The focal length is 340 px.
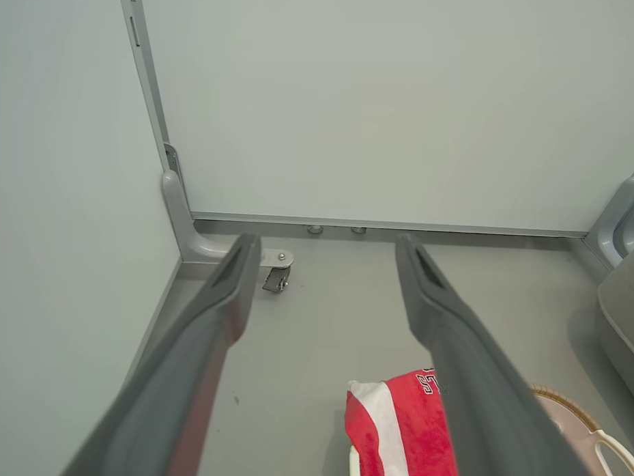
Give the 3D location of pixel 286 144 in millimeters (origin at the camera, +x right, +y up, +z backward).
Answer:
(-55, 176, -617)

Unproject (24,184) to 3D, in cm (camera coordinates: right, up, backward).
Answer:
(-23.5, 4.3, -26.2)

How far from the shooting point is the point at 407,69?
0.531 meters

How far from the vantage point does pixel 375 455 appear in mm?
352

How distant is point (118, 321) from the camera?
420 mm

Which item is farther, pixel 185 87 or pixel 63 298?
pixel 185 87

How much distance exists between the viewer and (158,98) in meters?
0.554

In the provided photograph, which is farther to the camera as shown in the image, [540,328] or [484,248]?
[484,248]

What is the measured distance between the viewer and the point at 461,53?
51.5 centimetres

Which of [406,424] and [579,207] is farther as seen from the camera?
[579,207]

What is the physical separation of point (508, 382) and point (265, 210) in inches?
26.77

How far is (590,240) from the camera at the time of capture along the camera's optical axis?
0.772 metres

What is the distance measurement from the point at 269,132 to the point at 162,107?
0.620ft

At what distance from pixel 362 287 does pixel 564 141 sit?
48.6 centimetres

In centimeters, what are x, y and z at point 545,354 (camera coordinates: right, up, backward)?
(42.8, -21.8, -61.5)

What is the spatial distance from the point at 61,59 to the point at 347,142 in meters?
0.440

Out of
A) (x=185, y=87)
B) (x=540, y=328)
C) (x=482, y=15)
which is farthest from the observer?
(x=540, y=328)

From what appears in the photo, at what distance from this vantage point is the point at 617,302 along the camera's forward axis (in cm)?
52.8

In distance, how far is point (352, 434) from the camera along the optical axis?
354mm

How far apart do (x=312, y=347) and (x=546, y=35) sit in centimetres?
64.2

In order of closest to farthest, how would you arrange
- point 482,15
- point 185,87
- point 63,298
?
1. point 63,298
2. point 482,15
3. point 185,87

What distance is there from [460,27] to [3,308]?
2.117 feet

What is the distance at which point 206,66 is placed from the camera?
0.524 metres
